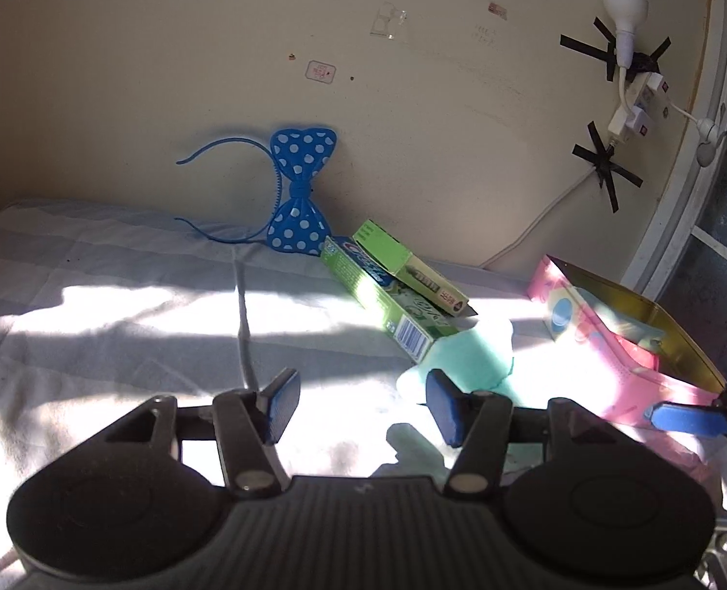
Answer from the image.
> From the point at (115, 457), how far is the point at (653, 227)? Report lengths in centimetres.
about 92.9 centimetres
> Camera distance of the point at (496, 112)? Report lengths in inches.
about 17.5 inches
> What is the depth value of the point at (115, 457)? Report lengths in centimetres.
about 5.8 centimetres
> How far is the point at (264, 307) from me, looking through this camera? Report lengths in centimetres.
about 31.1 centimetres
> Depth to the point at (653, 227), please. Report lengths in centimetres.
about 62.0 centimetres
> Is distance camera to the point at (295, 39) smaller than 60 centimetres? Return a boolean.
true
